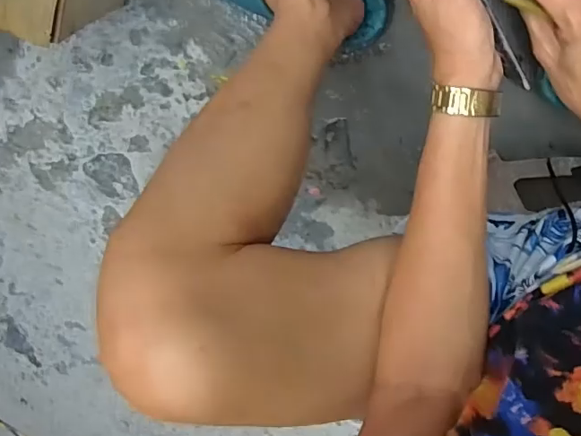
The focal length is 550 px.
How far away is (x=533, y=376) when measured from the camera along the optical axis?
0.997 ft

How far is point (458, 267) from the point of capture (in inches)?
14.17

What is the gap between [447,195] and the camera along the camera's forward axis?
363 mm

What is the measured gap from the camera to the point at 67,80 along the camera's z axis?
0.724m

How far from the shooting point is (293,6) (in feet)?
1.652

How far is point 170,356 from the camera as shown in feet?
0.954
